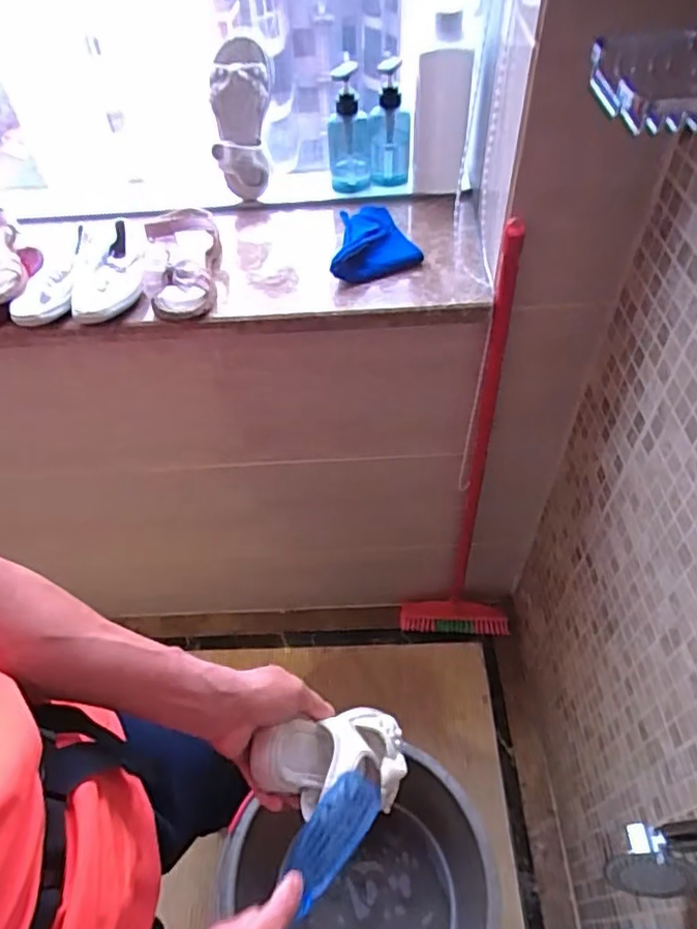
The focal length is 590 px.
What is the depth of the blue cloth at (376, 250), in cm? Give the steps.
Edges: (332, 259), (424, 258)
Actual span ≈ 12.6 cm
Apparent span = √((424 - 332)² + (259 - 258)²) = 92 px
Distance = focal length × actual span / apparent span = 590 × 12.6 / 92 = 80.8 cm
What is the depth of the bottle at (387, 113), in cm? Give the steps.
Edges: (389, 56), (389, 187)
Actual span ≈ 18.4 cm
Apparent span = 187 - 56 = 131 px
Distance = focal length × actual span / apparent span = 590 × 18.4 / 131 = 82.9 cm
